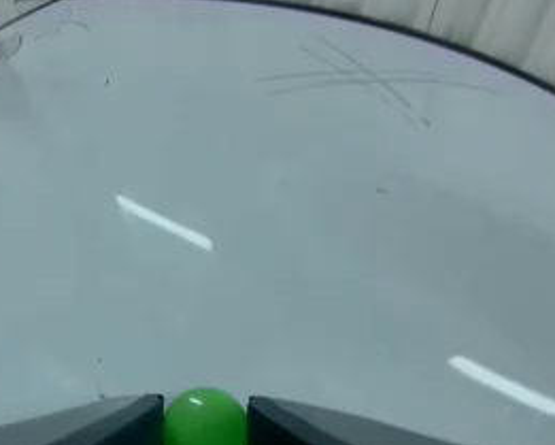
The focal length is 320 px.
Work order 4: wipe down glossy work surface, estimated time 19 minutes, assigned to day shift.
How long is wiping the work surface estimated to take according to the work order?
The work order estimates 19 minutes.
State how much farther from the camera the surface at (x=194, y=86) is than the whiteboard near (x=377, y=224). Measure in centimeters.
approximately 7.7 cm
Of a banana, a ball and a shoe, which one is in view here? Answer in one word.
Ball
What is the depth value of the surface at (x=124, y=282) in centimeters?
approximately 13.7 cm
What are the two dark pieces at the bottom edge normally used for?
They are gripper fingers, normally used for grasping and holding objects.
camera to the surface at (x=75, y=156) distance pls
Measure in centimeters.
approximately 18.9 cm
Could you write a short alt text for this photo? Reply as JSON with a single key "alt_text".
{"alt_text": "A shiny green ball between two dark gripper fingers, over a glossy pale surface with faint marks and light reflections."}
